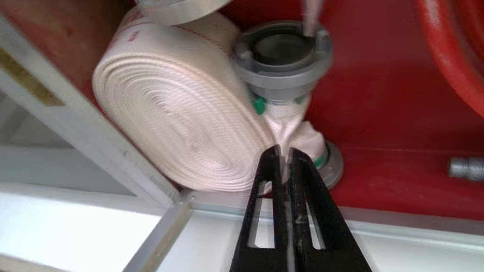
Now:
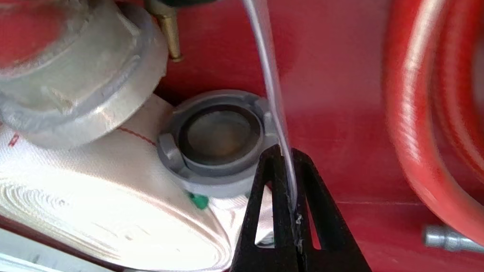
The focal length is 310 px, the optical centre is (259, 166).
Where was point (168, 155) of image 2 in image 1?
[241, 55]
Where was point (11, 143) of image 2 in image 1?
[130, 40]
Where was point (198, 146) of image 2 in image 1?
[264, 53]
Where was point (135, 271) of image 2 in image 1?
[191, 191]
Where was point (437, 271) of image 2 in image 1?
[460, 205]
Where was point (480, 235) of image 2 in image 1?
out of view
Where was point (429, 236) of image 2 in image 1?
[453, 166]
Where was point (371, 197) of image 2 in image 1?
[403, 142]
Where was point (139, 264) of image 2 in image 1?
[197, 181]
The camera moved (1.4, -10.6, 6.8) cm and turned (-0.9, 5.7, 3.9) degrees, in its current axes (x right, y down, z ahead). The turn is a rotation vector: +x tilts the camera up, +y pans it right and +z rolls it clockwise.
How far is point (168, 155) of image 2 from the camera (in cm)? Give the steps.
Same point in image 1: (241, 55)
Lens distortion: small
With the camera's turn undone = (241, 55) rotated by (0.9, -5.7, -3.9) degrees = (202, 51)
Shift in y = 51 − 155 = -104 px
Pixels from centre = 51 − 166 = -115 px
Depth = (focal length × move down − pixels from centre × move ahead) / shift = (310 × (-10.6) − (-115) × 6.8) / (-104) = (-3286 − (-782)) / (-104) = -2504 / (-104) = 24.1 cm
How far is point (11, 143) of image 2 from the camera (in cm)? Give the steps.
Same point in image 1: (130, 40)
Lens distortion: small
With the camera's turn undone = (130, 40) rotated by (0.9, -5.7, -3.9) degrees = (82, 38)
Shift in y = 38 − 143 = -105 px
Pixels from centre = 38 − 166 = -128 px
Depth = (focal length × move down − pixels from centre × move ahead) / shift = (310 × (-10.6) − (-128) × 6.8) / (-105) = (-3286 − (-870.4)) / (-105) = -2415.6 / (-105) = 23.0 cm
